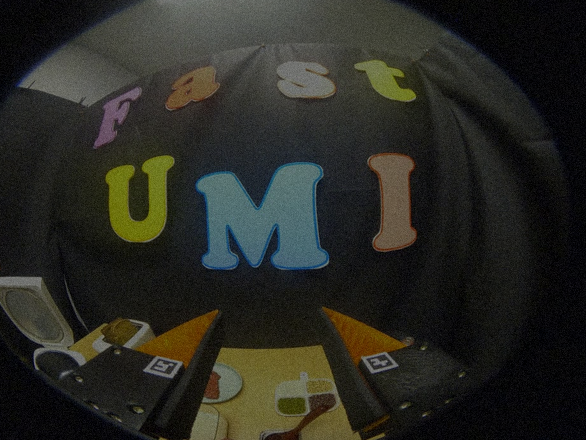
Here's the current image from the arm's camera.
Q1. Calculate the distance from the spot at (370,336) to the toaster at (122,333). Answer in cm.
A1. About 57.7 centimeters.

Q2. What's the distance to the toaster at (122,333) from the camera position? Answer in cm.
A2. About 29.8 centimeters.

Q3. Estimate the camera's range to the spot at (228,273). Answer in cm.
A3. About 49.8 centimeters.

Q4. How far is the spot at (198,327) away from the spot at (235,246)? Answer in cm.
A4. About 40.1 centimeters.

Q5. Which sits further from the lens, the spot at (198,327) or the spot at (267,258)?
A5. The spot at (267,258).

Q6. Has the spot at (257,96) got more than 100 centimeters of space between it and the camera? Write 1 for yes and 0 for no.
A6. 0

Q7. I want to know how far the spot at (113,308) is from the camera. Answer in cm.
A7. About 46.1 centimeters.

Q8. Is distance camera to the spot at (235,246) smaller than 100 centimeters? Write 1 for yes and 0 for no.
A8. 1

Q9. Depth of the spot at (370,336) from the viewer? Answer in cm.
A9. About 9.5 centimeters.

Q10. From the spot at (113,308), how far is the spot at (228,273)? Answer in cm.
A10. About 53.1 centimeters.

